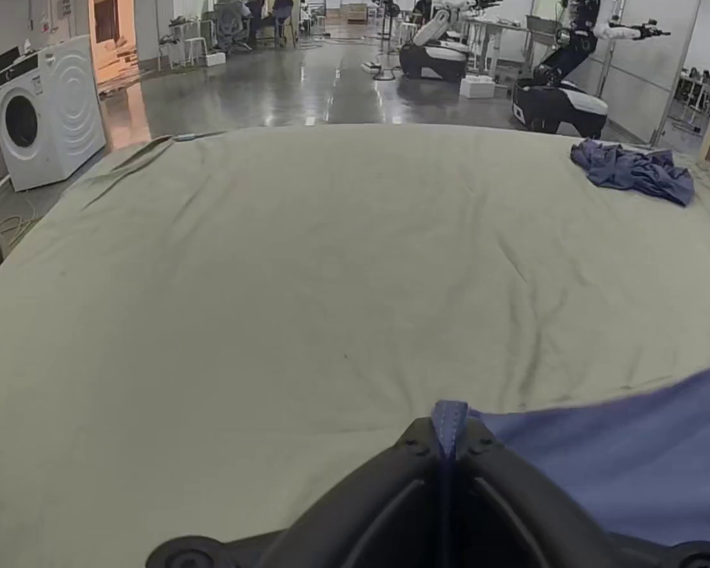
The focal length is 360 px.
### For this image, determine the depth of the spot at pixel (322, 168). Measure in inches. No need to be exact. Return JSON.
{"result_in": 26}

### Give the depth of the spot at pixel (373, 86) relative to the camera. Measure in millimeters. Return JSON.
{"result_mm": 3301}

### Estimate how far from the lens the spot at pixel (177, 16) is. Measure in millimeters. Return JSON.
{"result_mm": 4896}

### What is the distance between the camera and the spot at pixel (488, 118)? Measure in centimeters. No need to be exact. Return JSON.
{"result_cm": 250}

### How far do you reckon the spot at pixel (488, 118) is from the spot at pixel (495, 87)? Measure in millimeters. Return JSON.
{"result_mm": 818}

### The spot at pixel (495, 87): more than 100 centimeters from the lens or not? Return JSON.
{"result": true}

